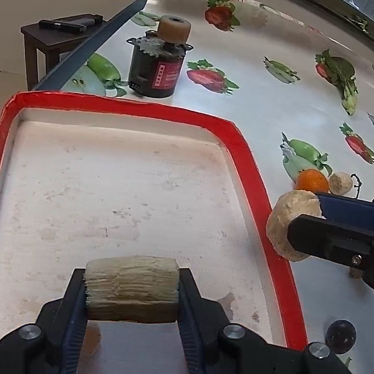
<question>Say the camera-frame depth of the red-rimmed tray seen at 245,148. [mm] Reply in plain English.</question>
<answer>The distance from the camera to the red-rimmed tray seen at 245,148 is 262 mm.</answer>
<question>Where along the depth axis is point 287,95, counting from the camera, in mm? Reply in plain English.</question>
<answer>Point 287,95 has a depth from the camera of 441 mm.</answer>
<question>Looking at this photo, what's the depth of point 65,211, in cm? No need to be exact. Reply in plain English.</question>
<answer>From the lens, point 65,211 is about 19 cm away.</answer>
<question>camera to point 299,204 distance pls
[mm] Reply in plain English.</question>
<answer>Measured from the camera, point 299,204 is 151 mm away.</answer>
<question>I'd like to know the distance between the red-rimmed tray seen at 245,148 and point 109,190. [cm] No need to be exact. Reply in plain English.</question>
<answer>A string stretched from the red-rimmed tray seen at 245,148 to point 109,190 would measure 13 cm.</answer>
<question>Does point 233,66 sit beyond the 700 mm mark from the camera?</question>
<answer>No</answer>
